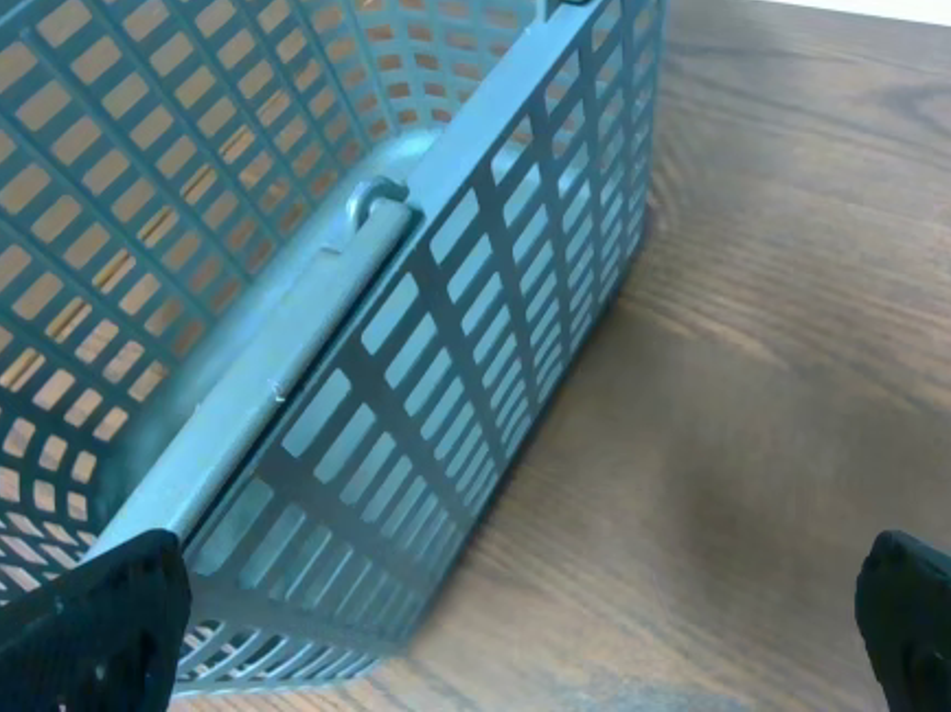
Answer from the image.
[request] What lateral correction lines the TCP up with the basket located at x=233, y=156 in m?
[reply] 0.183m to the left
[request] What is the remaining forward travel for the fingers to reach the basket located at x=233, y=156 in m?
[reply] 0.382m
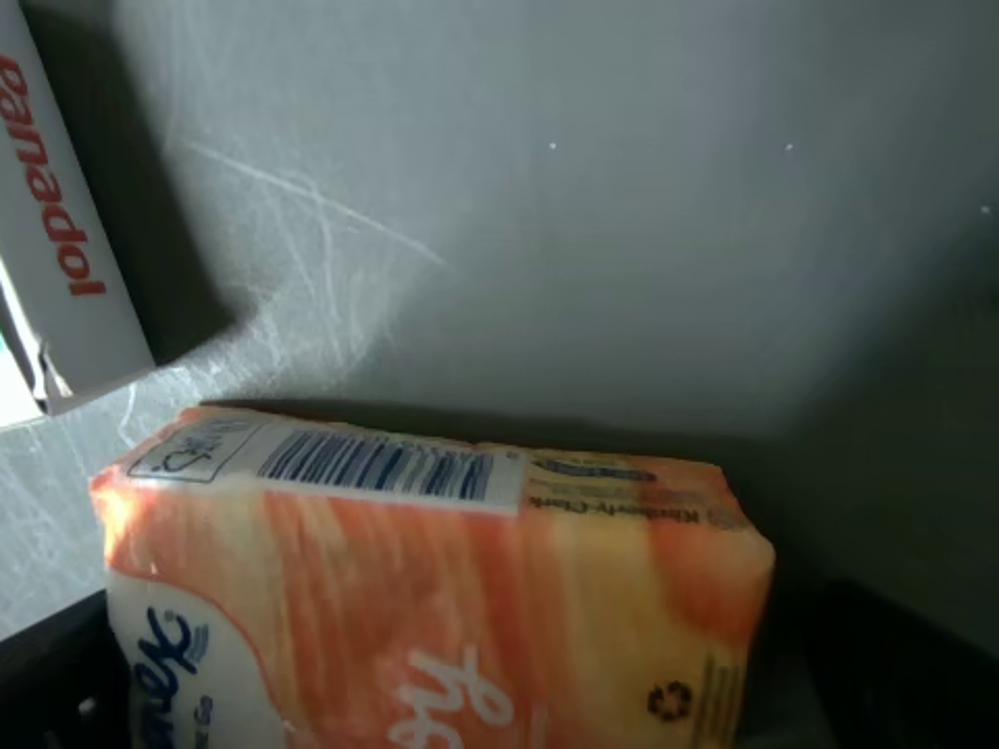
[request] What lateral correction lines the TCP up with the orange packet located at x=386, y=589 in m?
[reply] 0.009m to the left
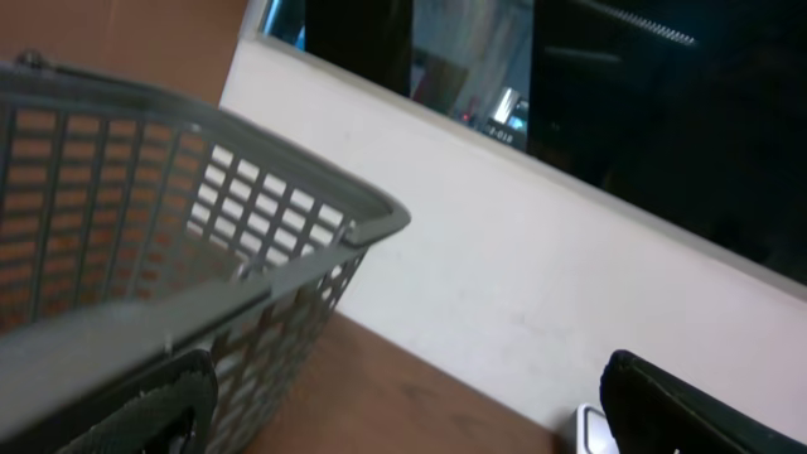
[request] What lateral correction lines the TCP up with the basket located at x=178, y=215 in m?
[reply] 0.253m to the left
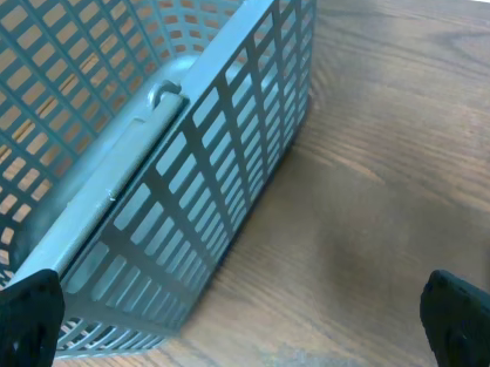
[request] What lateral correction lines the TCP up with the basket located at x=87, y=69 in m?
[reply] 0.183m to the left
